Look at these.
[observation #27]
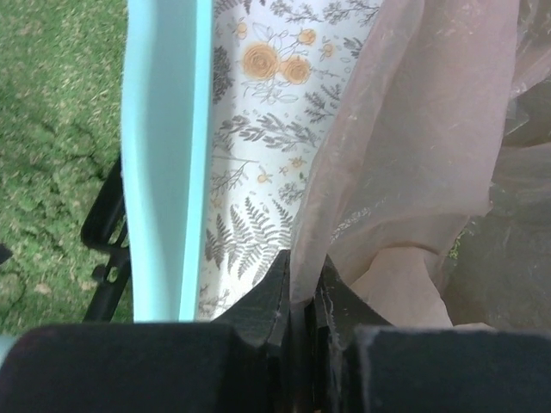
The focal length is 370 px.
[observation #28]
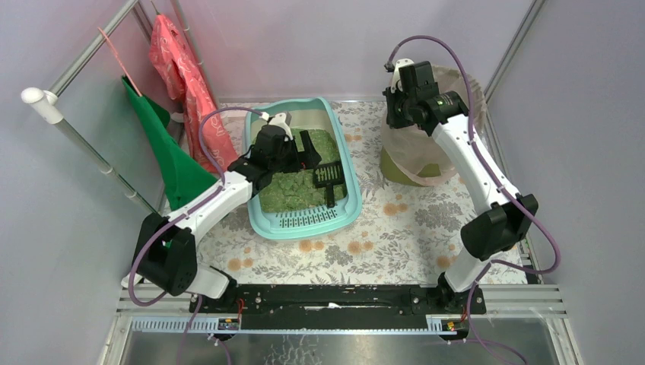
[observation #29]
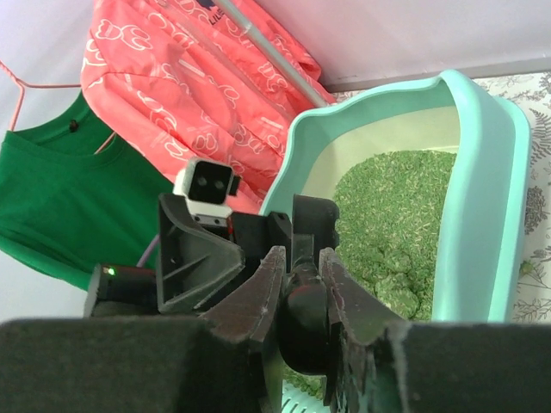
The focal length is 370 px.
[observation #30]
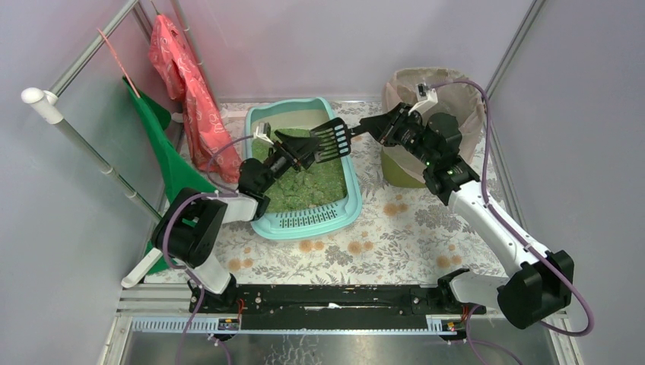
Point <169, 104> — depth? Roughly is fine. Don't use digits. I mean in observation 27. Twenty-nine centimetres
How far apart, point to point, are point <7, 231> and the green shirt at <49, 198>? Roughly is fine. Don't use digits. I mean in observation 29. Seven centimetres
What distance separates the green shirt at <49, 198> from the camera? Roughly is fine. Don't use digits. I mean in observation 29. Fifty-two centimetres
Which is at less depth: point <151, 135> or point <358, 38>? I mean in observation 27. Point <151, 135>
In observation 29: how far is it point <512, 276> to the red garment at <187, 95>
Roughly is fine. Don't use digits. Forty-seven centimetres
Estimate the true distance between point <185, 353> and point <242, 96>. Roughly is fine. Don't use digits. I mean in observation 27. Forty centimetres
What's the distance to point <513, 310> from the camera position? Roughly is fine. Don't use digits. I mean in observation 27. Twenty-five centimetres
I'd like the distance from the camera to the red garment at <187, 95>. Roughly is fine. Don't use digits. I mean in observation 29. Fifty-five centimetres
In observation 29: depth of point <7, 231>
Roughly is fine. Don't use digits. Forty-seven centimetres
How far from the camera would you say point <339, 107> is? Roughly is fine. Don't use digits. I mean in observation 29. Fifty centimetres
